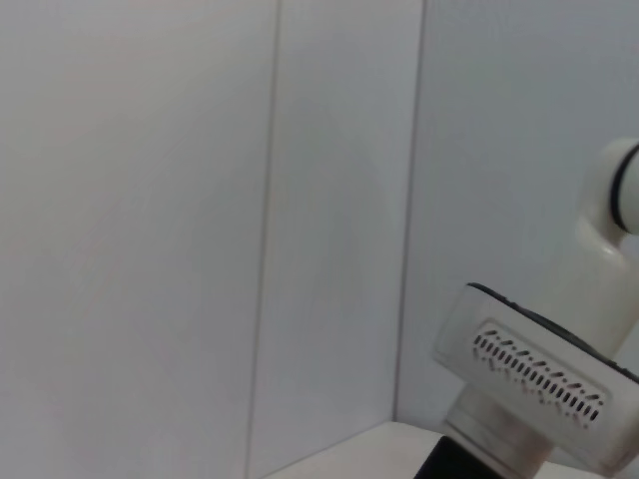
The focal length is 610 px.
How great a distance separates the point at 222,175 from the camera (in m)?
0.646

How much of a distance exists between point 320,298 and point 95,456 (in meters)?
0.367

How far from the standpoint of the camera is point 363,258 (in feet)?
3.018

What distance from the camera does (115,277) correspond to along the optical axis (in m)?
0.546

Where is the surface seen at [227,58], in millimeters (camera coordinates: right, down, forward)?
(-89, -191, 634)

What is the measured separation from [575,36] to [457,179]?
10.03 inches

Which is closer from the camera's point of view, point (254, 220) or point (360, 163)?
point (254, 220)

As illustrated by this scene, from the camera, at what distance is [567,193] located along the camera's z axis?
872mm

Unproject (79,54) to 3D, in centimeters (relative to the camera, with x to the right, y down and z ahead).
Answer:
(-18.9, -15.2, 49.6)

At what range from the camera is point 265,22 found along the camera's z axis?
2.225 ft

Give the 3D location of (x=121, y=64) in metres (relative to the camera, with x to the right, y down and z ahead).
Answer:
(-0.165, -0.154, 0.529)

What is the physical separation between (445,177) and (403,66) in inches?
7.38

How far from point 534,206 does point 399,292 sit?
26.2cm

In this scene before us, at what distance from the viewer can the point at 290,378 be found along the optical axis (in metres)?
0.789

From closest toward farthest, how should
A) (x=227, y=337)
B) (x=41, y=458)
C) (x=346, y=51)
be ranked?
(x=41, y=458)
(x=227, y=337)
(x=346, y=51)

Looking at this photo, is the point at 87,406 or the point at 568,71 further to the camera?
the point at 568,71

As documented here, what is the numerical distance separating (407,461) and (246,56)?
57.3 centimetres

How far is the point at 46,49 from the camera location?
47.2cm

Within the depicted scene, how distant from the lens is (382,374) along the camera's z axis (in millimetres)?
1008

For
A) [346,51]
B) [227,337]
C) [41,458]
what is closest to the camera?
[41,458]

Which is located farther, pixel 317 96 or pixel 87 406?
pixel 317 96

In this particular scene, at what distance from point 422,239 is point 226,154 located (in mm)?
433

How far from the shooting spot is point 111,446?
0.562 m
